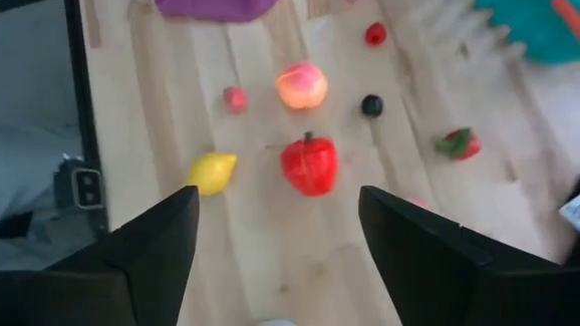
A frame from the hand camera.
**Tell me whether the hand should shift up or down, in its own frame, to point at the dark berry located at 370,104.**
down

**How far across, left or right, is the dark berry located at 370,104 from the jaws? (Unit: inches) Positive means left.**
-4.4

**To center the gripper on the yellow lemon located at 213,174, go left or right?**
left

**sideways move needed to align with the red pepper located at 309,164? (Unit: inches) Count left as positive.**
-1.6

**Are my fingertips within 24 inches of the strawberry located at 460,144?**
Yes.

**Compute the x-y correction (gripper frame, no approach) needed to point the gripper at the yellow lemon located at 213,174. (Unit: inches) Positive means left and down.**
[2.3, 3.7]

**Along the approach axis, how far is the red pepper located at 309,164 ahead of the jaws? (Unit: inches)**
7.8

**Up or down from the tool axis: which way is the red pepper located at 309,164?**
down

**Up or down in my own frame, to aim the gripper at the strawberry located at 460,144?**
down

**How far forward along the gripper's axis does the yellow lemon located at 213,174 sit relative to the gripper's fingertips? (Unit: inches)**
8.4

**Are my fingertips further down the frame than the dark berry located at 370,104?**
Yes.

